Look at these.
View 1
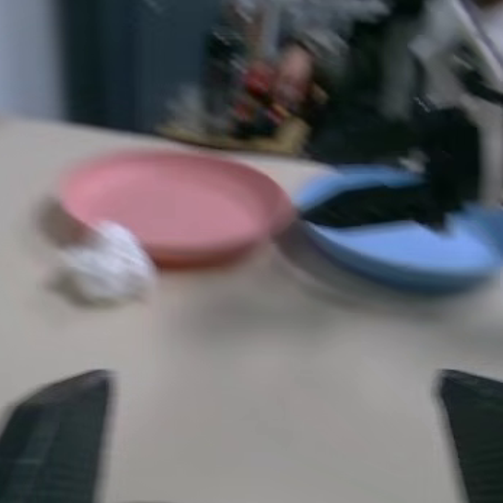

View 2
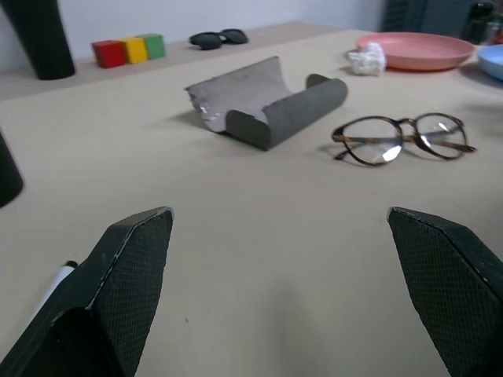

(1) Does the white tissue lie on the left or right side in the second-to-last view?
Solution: left
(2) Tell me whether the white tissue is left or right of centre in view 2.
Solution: right
